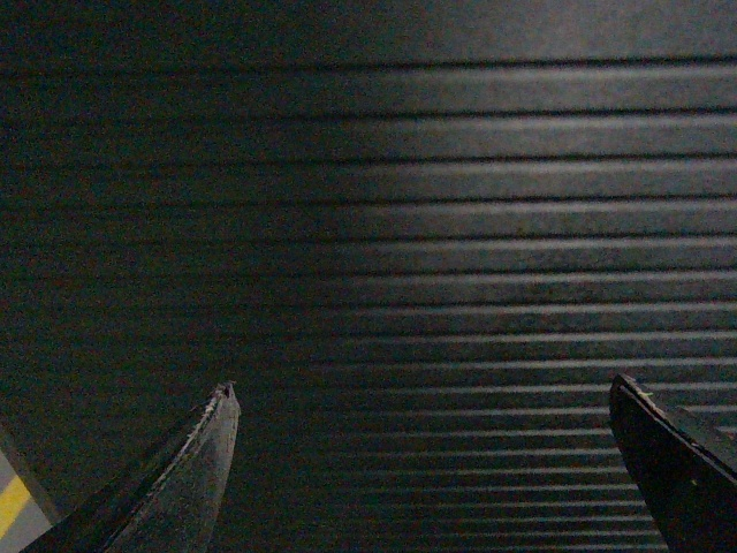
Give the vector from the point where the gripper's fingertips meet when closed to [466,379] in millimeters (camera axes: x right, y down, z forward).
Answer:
(52, 44, 229)

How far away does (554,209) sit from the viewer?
267 mm

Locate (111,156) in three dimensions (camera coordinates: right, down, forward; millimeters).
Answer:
(-149, -71, 251)

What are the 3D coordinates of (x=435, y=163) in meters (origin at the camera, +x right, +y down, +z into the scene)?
(0.030, -0.067, 0.252)

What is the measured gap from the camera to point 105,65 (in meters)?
0.23

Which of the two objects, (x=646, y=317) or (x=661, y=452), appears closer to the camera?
(x=661, y=452)

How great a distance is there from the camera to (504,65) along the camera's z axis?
0.23m

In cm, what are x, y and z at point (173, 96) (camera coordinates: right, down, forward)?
(-10.7, -9.8, 23.6)

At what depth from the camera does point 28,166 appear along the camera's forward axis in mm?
255

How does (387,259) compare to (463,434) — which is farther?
(463,434)

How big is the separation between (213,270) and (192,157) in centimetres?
6.9

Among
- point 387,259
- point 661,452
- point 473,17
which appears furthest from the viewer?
point 387,259

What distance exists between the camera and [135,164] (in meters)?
0.25

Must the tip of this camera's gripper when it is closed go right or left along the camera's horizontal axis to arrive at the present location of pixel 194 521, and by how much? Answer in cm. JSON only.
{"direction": "left", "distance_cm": 4.2}

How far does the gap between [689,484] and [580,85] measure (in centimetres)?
21.8

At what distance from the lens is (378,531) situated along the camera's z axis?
41.2cm

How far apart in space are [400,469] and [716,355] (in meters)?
0.25

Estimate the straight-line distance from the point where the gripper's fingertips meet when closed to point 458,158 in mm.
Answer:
180

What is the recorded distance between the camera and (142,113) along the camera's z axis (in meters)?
0.24

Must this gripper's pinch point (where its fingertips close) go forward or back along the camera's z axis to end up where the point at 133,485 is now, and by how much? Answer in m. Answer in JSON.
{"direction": "back", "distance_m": 0.030}

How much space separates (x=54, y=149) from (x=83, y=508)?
0.25m

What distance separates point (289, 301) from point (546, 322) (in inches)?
6.64

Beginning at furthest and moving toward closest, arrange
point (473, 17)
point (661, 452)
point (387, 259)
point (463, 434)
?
1. point (463, 434)
2. point (387, 259)
3. point (473, 17)
4. point (661, 452)

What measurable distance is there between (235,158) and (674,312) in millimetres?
290

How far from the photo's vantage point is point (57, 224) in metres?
0.27

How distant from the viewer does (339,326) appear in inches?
12.03

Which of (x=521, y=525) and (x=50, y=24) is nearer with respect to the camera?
(x=50, y=24)
